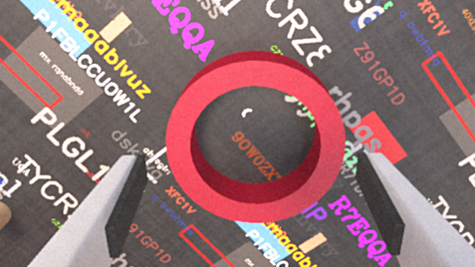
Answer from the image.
The roll of tape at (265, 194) is located 13.5 cm from the end effector's fingertips.
Seen from the gripper's frame, the fingertips reach point (216, 176) by moving 1.9 cm left, 7.7 cm down and 11.3 cm forward.
To line up with point (45, 187), the gripper must shift left.
To line up with point (206, 150), the gripper must shift left.
